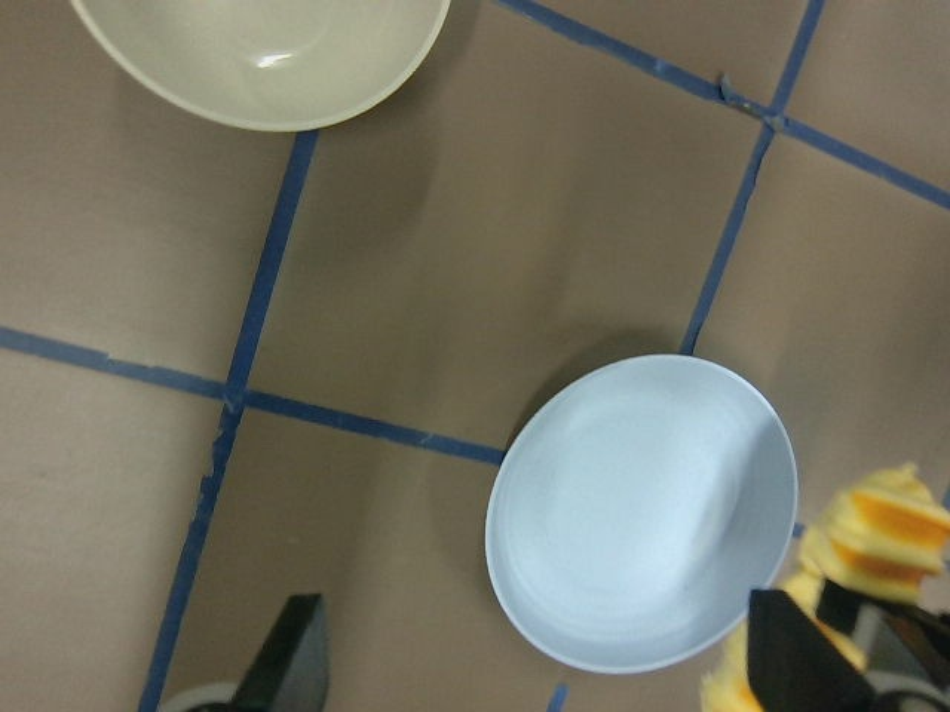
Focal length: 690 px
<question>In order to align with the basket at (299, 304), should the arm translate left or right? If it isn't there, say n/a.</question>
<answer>n/a</answer>
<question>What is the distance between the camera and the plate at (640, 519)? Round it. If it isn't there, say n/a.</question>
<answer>around 43 cm</answer>
